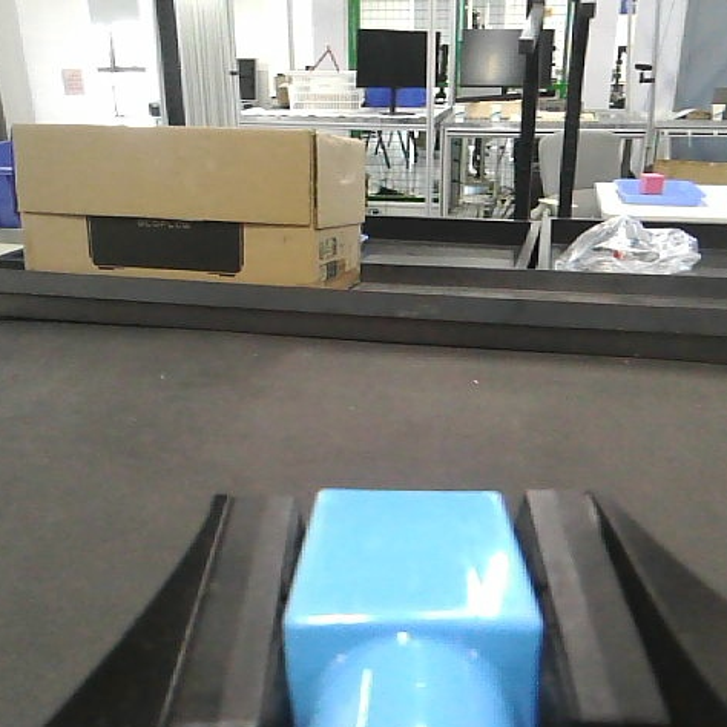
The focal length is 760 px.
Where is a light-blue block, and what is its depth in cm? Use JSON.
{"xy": [414, 589], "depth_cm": 9.0}
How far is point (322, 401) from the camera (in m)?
0.889
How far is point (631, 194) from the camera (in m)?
2.199
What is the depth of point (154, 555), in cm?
62.3
